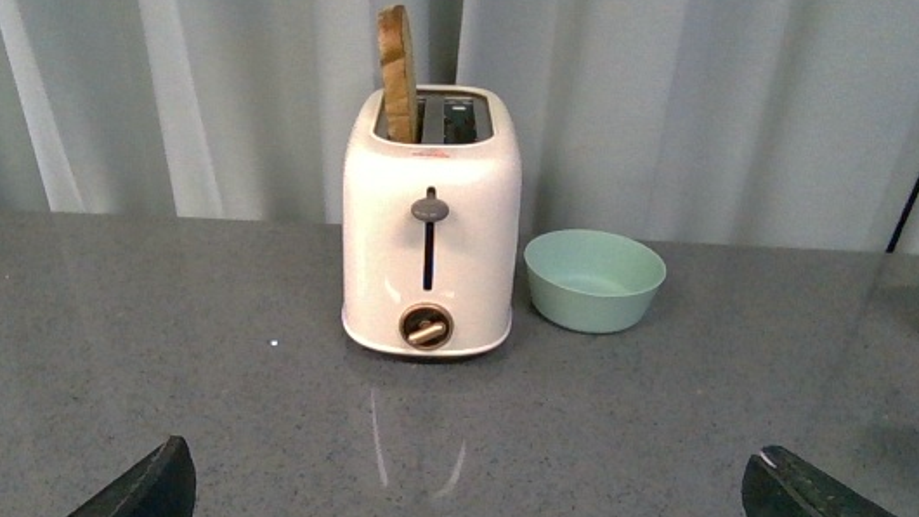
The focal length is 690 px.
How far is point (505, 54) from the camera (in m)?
0.648
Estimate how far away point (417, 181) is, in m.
0.456
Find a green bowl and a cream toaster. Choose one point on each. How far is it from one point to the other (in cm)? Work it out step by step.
Green bowl: at (597, 280), depth ≈ 64.9 cm
Cream toaster: at (434, 202), depth ≈ 44.4 cm
Offset across the image ≈ 16.7 cm
Depth offset = 64.9 − 44.4 = 20.5 cm
Total distance = √(offset across the image² + depth offset²) = √(16.7² + 20.5²) = 26.4 cm
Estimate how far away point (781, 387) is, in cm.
52.5
